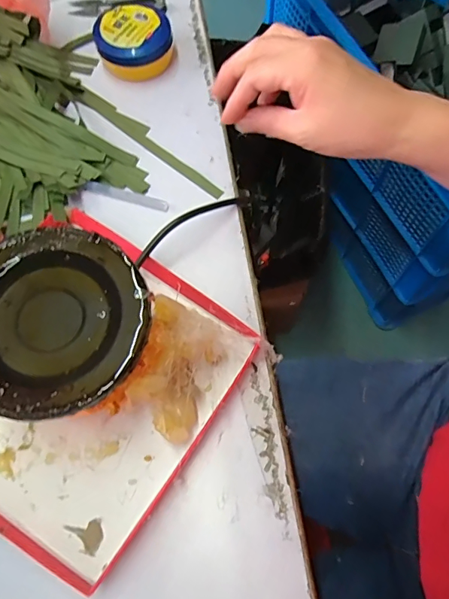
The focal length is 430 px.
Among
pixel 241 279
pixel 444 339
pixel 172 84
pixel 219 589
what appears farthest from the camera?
pixel 444 339

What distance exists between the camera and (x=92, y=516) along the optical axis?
0.277m

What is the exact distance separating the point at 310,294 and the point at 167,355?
900mm

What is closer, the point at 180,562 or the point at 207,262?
the point at 180,562

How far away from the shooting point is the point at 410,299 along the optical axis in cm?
93.1

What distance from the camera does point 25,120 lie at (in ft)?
1.273

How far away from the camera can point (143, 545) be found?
27.3 centimetres

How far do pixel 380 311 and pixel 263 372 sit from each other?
828mm

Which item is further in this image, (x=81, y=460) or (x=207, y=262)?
(x=207, y=262)

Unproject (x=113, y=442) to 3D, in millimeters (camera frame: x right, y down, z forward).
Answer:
(-77, 100, 295)

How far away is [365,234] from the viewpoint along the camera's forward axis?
0.979 m

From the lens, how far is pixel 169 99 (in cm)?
42.3

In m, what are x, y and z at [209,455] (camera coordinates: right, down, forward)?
(-0.010, 0.109, 0.293)

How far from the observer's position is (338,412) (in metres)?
0.404

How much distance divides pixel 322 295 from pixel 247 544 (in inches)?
35.37

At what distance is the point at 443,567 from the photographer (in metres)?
0.309

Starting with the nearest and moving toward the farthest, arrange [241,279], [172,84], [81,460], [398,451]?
[81,460], [241,279], [398,451], [172,84]

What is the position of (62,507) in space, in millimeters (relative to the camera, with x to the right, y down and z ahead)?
(-106, 136, 278)

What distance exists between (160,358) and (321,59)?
0.220m

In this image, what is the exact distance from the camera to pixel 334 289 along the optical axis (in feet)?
3.637

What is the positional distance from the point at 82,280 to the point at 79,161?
0.164 m

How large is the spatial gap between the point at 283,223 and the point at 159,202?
0.616m

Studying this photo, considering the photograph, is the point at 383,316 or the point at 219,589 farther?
the point at 383,316
